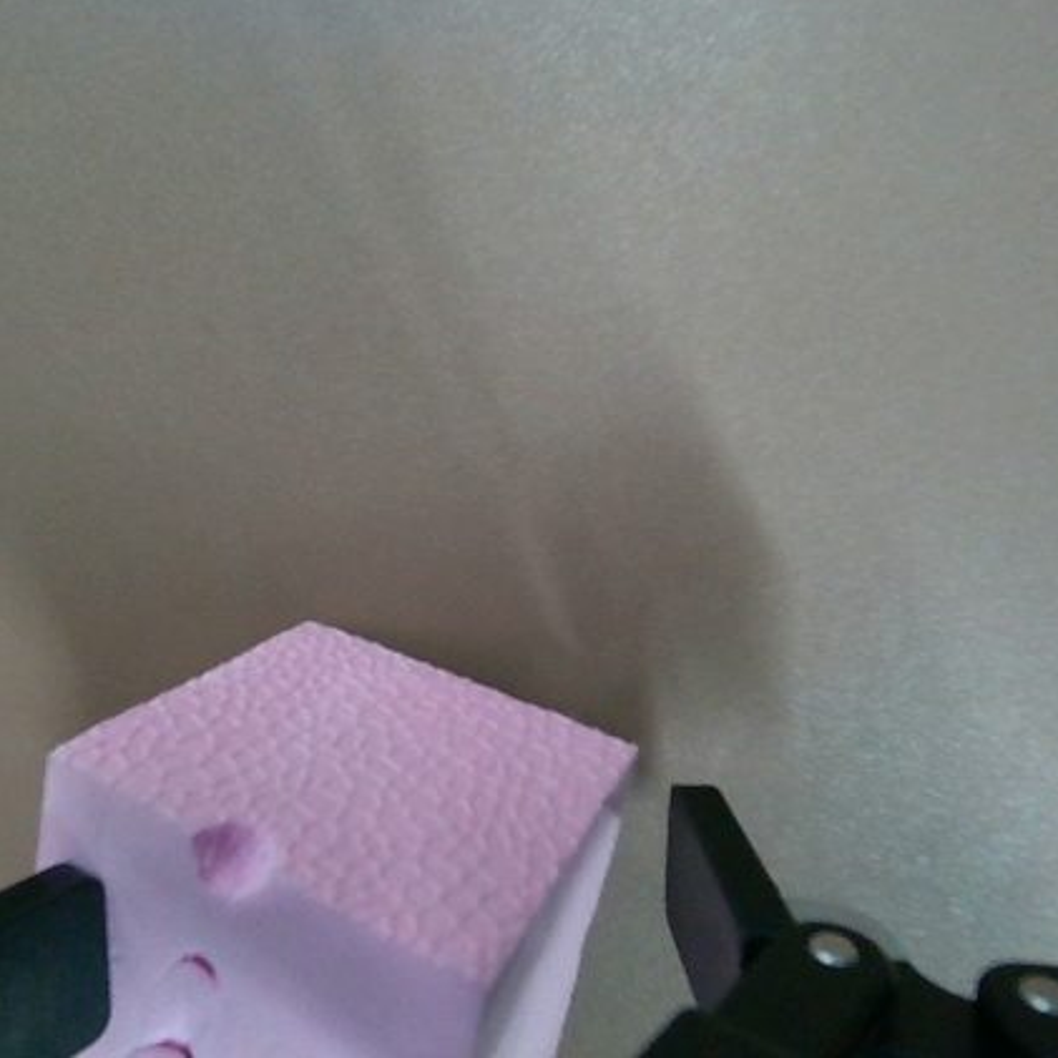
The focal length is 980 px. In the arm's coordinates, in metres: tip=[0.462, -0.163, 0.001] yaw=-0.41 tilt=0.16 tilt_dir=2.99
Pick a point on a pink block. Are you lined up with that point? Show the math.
Pink block: pixel (350, 845)
Going straight down, the gripper lands at: (384, 833)
Error right in the image ≈ 0.006 m, after correcting for the viewing angle (in raw pixels, the point is left of the landing spot)
Error up in the image ≈ 0.022 m
Image right, in the arm's axes = (cos(yaw), sin(yaw)) = (cos(-0.41), sin(-0.41)) = (0.917, -0.399)
Image up, in the arm's axes = (-sin(yaw), cos(yaw)) = (0.399, 0.917)
Move = error right × image right + error up × image up = 0.006 × (0.917, -0.399) + 0.022 × (0.399, 0.917) = (0.014, 0.018) m
Goal = tip + move = (0.462, -0.163) + (0.014, 0.018) = (0.476, -0.145) m
Distance to move = √(0.014² + 0.018²) = 0.023 m
Lined up (within 0.02 m)? 0.023 ≥ 0.02, so no
